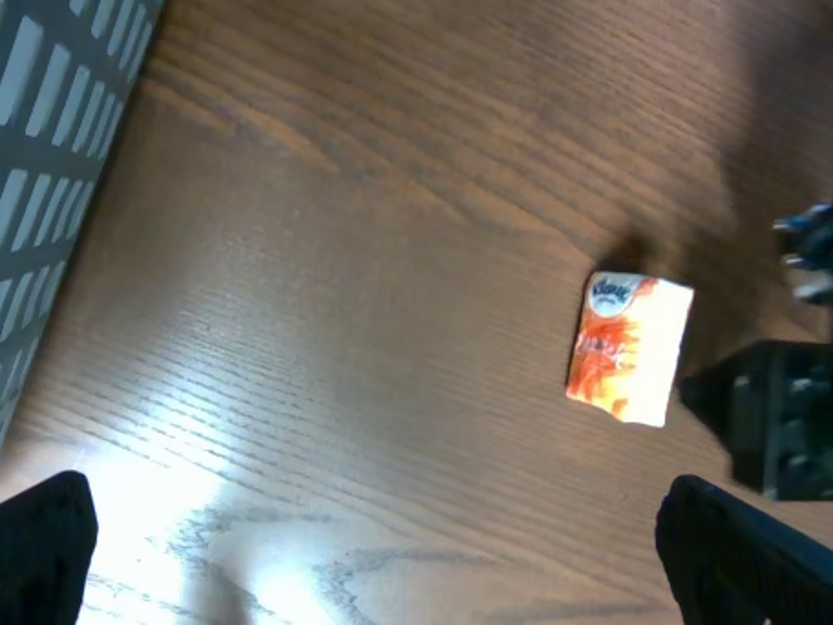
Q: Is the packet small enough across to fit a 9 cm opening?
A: yes
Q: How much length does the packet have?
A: 7.4 cm
